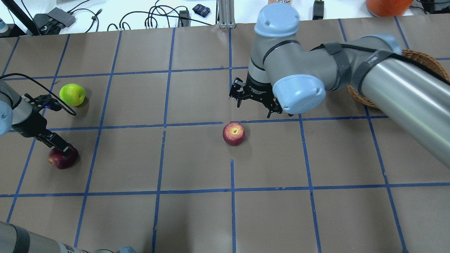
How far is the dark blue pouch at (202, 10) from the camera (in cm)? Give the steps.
Edge pixels: (194, 5), (209, 14)
Actual span ≈ 8.8 cm
Apparent span = √((209 − 194)² + (14 − 5)²) = 17 px
Focal length ≈ 250 px
Distance from the camera = focal length × actual span / apparent span = 250 × 8.8 / 17 = 129.4 cm
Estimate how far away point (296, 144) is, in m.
0.836
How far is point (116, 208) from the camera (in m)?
0.777
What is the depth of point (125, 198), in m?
0.795
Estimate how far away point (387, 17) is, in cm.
104.7
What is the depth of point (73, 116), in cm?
93.2
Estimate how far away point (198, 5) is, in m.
1.224
